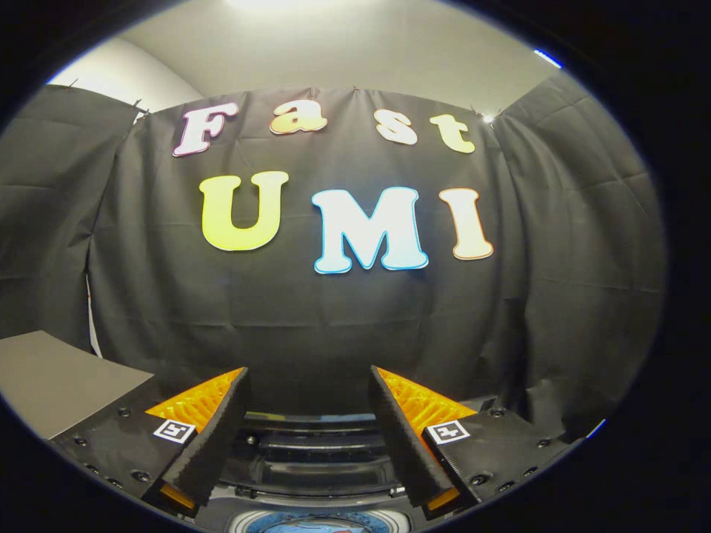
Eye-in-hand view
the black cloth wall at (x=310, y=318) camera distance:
703 mm.
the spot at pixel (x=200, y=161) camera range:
698 mm.
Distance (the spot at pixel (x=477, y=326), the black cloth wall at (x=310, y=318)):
567 mm.
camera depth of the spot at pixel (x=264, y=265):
714 mm.
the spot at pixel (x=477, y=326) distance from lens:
746 mm.
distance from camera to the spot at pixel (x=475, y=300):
752 mm.
